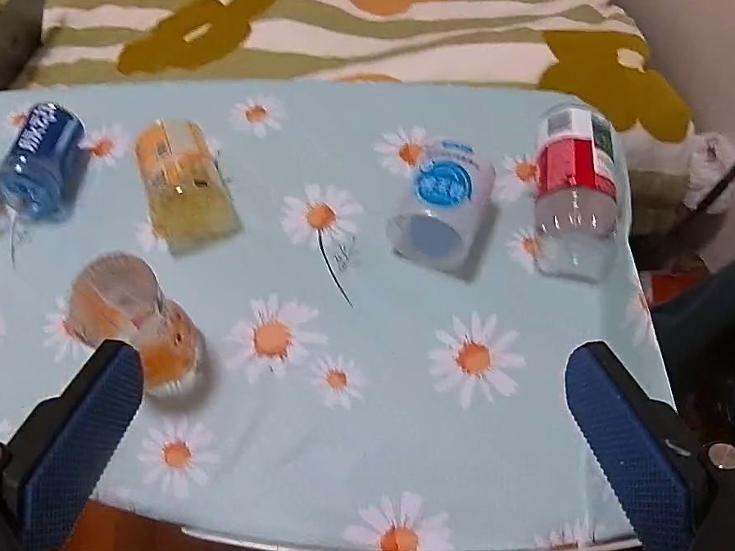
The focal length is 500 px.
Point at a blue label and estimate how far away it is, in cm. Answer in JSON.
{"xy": [442, 183], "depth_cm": 32.8}
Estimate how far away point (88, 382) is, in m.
0.09
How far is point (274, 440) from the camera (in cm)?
28.7
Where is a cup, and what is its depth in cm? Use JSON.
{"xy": [433, 228], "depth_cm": 32.3}
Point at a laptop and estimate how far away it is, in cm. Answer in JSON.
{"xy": [10, 36], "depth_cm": 77.0}
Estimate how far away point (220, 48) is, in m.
0.80
